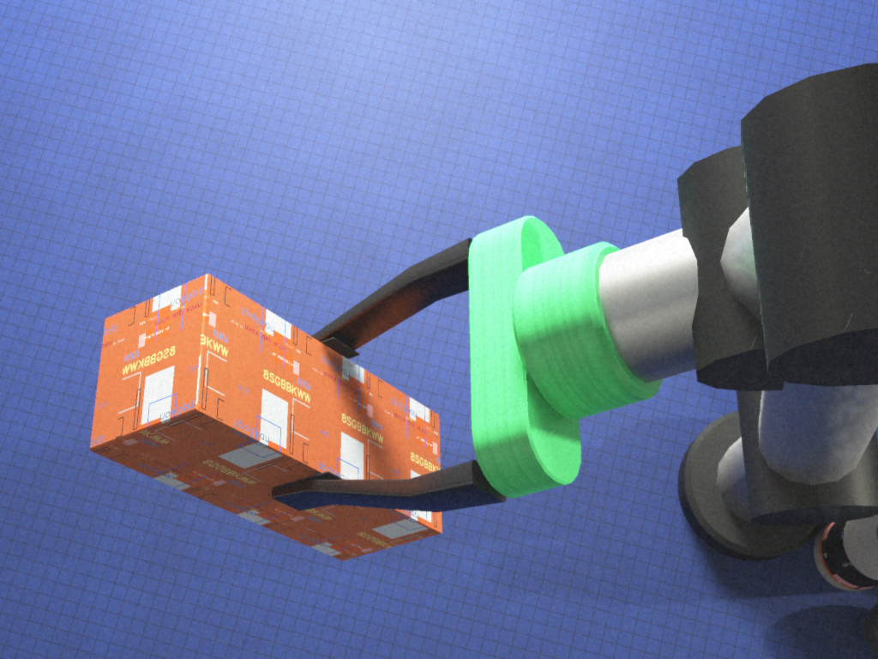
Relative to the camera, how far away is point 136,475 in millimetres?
952

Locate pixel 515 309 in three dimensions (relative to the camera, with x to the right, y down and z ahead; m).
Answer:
(0.034, -0.009, 0.587)

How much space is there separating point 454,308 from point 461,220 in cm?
7.0

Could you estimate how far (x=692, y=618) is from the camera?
0.93 metres

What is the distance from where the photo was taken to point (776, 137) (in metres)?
0.43

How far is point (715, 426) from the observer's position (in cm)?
92.9

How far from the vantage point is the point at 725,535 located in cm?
90.7

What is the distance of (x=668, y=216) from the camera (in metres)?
1.01

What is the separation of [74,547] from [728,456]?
1.506 ft

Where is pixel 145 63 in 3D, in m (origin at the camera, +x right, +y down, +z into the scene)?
(-0.231, -0.209, 1.045)

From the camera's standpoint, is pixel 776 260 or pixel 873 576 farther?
pixel 873 576

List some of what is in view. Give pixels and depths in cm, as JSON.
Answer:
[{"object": "box", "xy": [257, 417], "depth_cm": 62.8}]

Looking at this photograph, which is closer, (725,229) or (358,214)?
(725,229)

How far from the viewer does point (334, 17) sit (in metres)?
1.06

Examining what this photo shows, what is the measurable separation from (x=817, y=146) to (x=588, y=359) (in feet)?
0.57

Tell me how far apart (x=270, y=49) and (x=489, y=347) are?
1.718 ft

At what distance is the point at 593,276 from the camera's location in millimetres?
573
